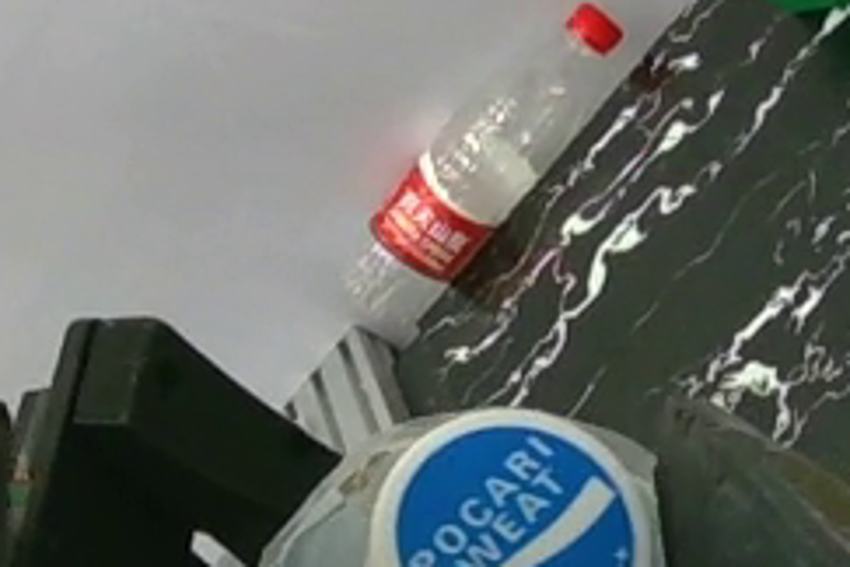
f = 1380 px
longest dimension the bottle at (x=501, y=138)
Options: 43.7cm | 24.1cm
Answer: 24.1cm
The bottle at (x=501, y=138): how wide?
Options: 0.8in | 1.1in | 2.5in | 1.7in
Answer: 2.5in
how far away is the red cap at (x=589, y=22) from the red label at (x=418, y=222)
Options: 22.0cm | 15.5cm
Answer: 15.5cm
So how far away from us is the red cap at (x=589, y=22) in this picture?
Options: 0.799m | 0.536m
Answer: 0.799m
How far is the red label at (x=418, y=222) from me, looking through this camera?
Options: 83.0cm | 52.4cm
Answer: 83.0cm
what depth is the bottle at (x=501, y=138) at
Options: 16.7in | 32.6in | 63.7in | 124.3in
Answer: 32.6in
